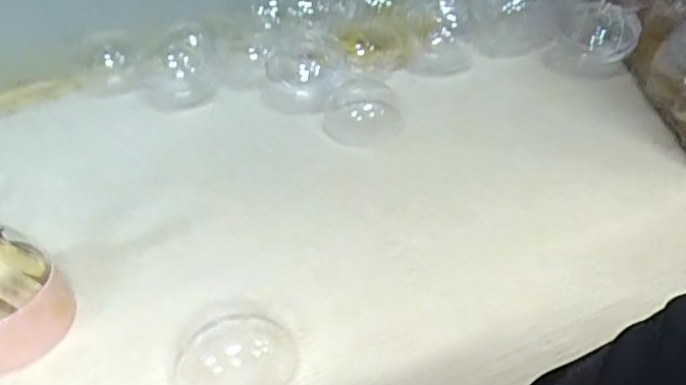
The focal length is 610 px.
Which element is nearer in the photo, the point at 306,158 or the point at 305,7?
the point at 306,158

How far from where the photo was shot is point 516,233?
0.47 metres

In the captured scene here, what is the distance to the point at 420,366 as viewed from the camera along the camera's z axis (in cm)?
38.3

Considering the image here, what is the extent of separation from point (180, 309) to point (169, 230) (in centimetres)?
8.9

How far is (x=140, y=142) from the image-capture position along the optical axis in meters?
0.60

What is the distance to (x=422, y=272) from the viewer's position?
17.43 inches

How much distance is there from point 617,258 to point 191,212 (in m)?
0.34

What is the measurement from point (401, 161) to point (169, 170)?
0.21 meters

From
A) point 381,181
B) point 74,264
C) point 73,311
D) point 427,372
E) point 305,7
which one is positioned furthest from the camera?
point 305,7

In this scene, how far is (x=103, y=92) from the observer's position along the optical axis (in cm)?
68.4

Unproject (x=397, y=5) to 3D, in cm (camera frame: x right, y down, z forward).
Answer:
(7.0, -23.5, 78.1)

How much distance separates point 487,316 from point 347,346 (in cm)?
9.7

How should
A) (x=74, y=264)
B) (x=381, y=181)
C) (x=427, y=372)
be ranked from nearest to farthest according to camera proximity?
(x=427, y=372)
(x=74, y=264)
(x=381, y=181)

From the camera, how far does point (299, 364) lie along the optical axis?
1.273 ft

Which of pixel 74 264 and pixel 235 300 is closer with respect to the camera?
pixel 235 300

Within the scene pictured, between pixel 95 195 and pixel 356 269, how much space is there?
0.24 m

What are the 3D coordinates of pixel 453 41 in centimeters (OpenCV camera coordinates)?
(12.2, -16.5, 67.2)

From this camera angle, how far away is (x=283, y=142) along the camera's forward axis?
23.25 inches

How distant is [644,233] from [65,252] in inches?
17.63

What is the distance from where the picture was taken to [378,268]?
44.9cm

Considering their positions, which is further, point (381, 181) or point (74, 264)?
point (381, 181)

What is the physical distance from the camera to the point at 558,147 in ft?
1.83

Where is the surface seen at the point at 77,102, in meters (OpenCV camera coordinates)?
(-0.268, -0.091, 0.651)
